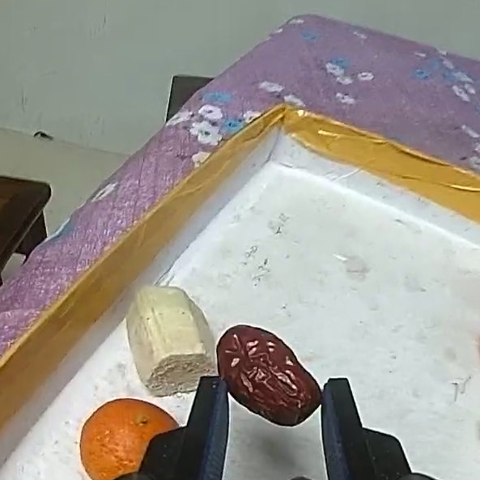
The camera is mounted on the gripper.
More than 2.8 centimeters wide: is that true of the wrinkled red date near 263,374? Return JSON.
Answer: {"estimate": false}
Actual length of the wrinkled red date near 263,374, please. Use cm. Return JSON.
Answer: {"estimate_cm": 2.9}
Give me the range from the camera to the wrinkled red date near 263,374. Use cm. Return JSON.
Answer: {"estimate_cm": 11.6}
